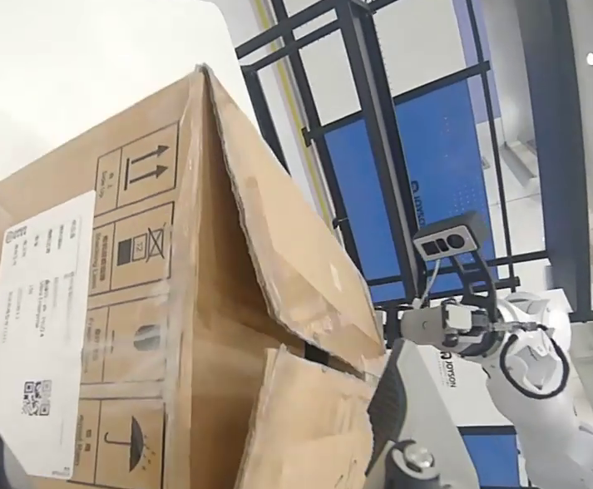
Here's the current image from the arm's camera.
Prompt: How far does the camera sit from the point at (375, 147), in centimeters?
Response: roughly 95.8 cm

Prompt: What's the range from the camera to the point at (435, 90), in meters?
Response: roughly 2.886 m

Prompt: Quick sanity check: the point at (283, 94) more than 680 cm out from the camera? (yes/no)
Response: no

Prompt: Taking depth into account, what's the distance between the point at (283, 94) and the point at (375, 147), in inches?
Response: roughly 85.7 in

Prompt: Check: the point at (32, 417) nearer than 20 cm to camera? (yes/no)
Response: yes

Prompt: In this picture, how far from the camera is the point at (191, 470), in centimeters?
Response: roughly 11.3 cm

